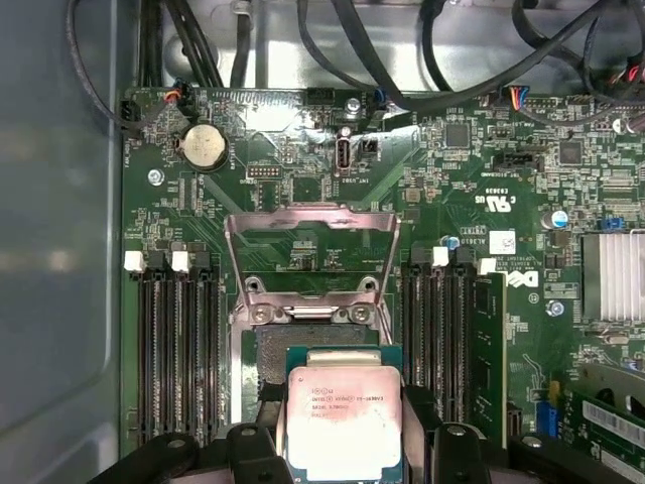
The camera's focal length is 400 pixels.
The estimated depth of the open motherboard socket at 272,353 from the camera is 188 millimeters.
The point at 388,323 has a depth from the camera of 193 millimeters.
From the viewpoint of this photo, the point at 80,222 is 160 millimeters away.
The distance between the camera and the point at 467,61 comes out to 213 millimeters.
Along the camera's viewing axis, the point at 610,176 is 200 millimeters out.
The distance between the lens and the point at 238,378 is 189 millimeters.
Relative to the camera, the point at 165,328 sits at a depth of 188 millimeters.
